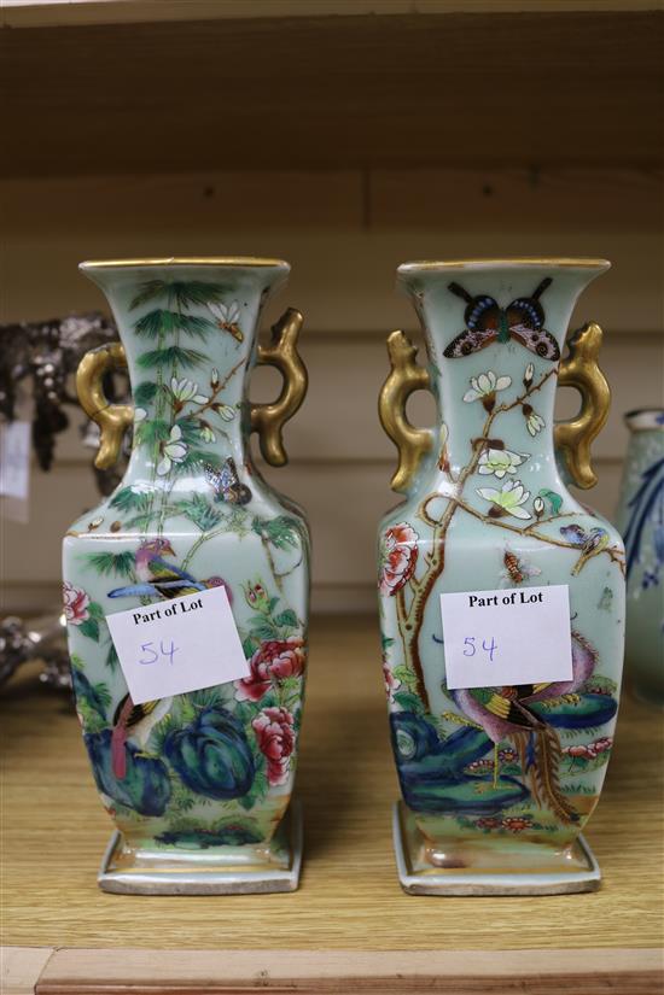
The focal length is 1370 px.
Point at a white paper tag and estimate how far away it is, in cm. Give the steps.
Location: (178, 645)
Opposite edges: (118, 655), (238, 636)
Size in the image = √((238 − 118)² + (655 − 636)²) = 121 px
True size ≈ 4.8 cm
Depth = focal length × true size / size in the image = 1370 × 4.8 / 121 = 54.3 cm
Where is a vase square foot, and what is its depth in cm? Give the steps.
Location: (482, 871)
Opposite edges: (395, 854), (600, 878)
Size in the image = √((600 − 395)² + (878 − 854)²) = 206 px
True size ≈ 8.4 cm
Depth = focal length × true size / size in the image = 1370 × 8.4 / 206 = 55.9 cm
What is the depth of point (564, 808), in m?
0.550
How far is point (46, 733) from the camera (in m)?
0.695
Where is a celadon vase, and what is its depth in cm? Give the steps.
Location: (179, 548)
Opposite edges: (188, 263), (198, 890)
Size in the image = √((198 − 188)² + (890 − 263)²) = 627 px
True size ≈ 25.1 cm
Depth = focal length × true size / size in the image = 1370 × 25.1 / 627 = 54.8 cm
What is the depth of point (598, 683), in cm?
53.7
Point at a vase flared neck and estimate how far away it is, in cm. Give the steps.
Location: (187, 356)
Opposite edges: (182, 489), (192, 259)
Size in the image = √((192 − 182)² + (489 − 259)²) = 230 px
True size ≈ 9.2 cm
Depth = focal length × true size / size in the image = 1370 × 9.2 / 230 = 54.8 cm
